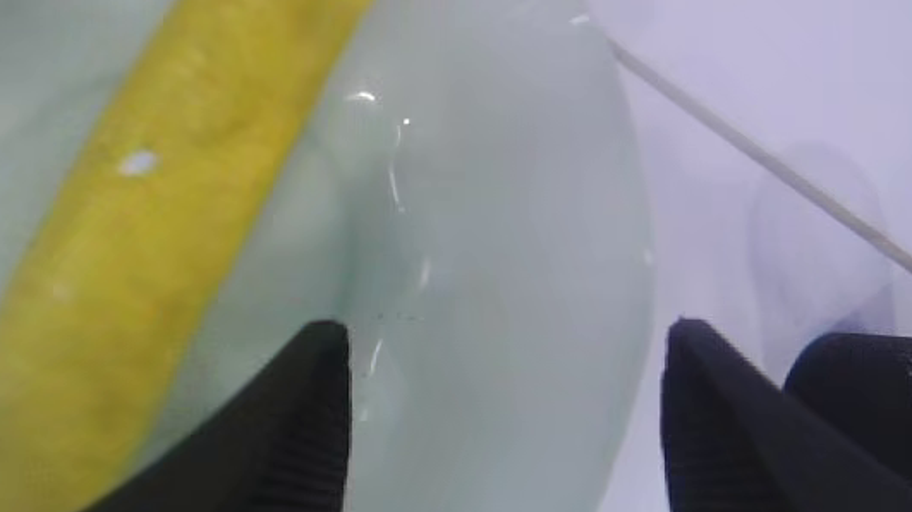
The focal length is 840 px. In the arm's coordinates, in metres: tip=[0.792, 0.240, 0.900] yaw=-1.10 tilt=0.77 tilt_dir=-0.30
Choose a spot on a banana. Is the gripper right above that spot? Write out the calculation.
Banana: pixel (152, 217)
Spot straight below the gripper: (249, 339)
Error right in the image ~ -0.035 m
Error up in the image ~ 0.026 m
Image right, in the arm's axes = (cos(yaw), sin(yaw)) = (cos(-1.10), sin(-1.10)) = (0.454, -0.891)
Image up, in the arm's axes = (-sin(yaw), cos(yaw)) = (0.891, 0.454)
Move = error right * image right + error up * image up = -0.035 * (0.454, -0.891) + 0.026 * (0.891, 0.454) = (0.007, 0.043) m
Target = tip + move = (0.792, 0.240) + (0.007, 0.043) = (0.799, 0.283) m
Distance to move = sqrt(0.007**2 + 0.043**2) = 0.044 m
Lined up (within 0.02 m)? 0.044 >= 0.02, so no
